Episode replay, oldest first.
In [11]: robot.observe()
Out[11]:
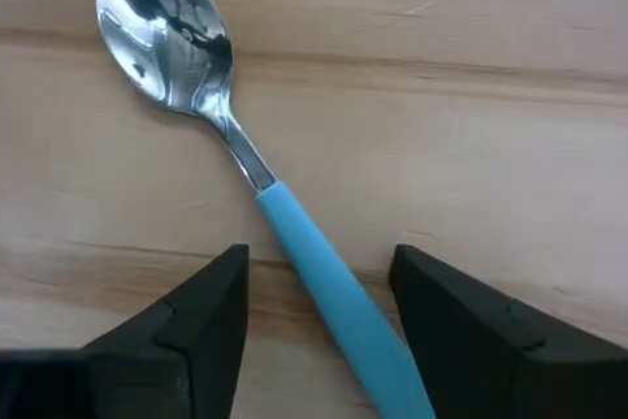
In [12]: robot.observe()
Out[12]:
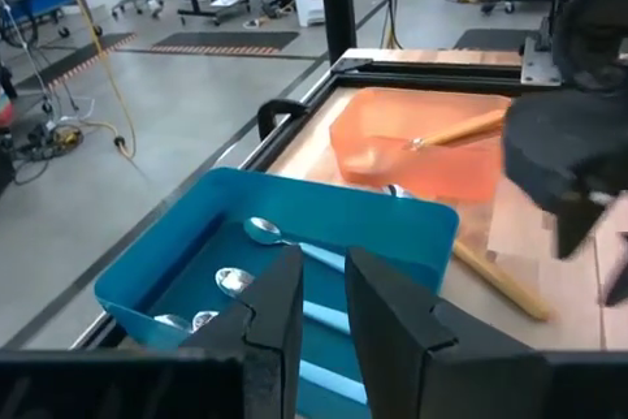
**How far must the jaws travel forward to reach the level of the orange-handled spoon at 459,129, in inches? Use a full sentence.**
Counting only the direction the gripper points, the orange-handled spoon at 459,129 is ahead of the jaw tips by 15 inches.

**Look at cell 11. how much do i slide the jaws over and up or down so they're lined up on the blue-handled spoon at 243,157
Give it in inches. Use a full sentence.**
To aim the arm at the blue-handled spoon at 243,157, jog it 1 inch left and 1 inch up.

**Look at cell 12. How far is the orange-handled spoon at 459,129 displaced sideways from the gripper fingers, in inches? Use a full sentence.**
Centering the tool tip on the orange-handled spoon at 459,129 calls for a sideways translation of 7 inches right.

